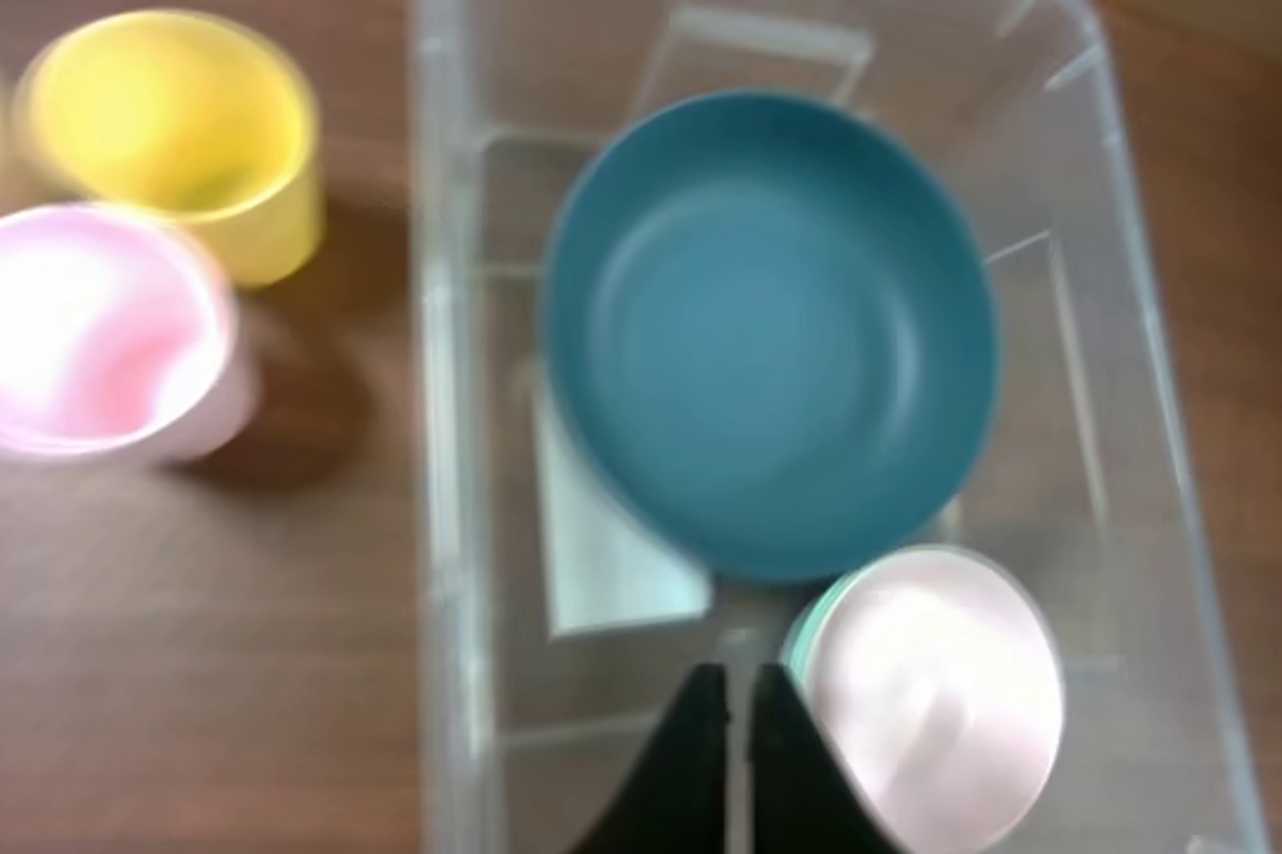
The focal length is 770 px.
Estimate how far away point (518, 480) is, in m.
0.341
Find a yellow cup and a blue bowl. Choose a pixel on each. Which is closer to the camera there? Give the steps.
Yellow cup: at (169, 131), depth: about 28.3 cm
Blue bowl: at (770, 333), depth: about 36.7 cm
Comparison: 28.3 < 36.7
Closer: yellow cup
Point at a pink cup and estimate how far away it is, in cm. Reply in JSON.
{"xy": [93, 333], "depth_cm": 28.0}
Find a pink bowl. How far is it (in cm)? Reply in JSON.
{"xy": [929, 724], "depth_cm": 35.9}
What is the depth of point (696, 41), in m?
0.335
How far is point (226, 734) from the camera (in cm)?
28.7
